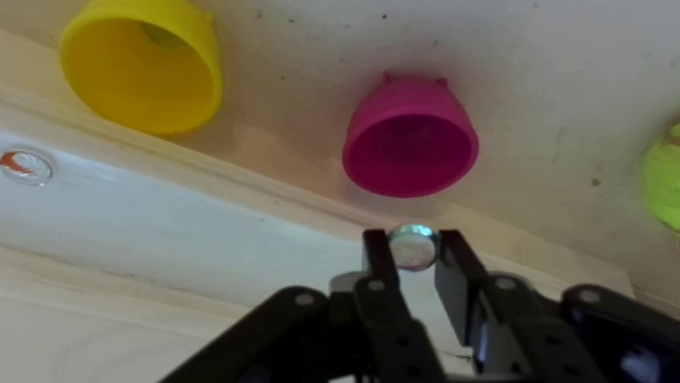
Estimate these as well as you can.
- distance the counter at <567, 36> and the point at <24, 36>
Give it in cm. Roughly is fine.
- About 23 centimeters apart.
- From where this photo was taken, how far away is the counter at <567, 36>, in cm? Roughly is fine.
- About 21 centimeters.
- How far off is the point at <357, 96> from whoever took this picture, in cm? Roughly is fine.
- Close to 24 centimeters.
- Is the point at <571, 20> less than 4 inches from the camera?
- No
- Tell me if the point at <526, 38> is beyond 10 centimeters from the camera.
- Yes
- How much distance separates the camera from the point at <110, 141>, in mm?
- The depth is 173 millimeters.
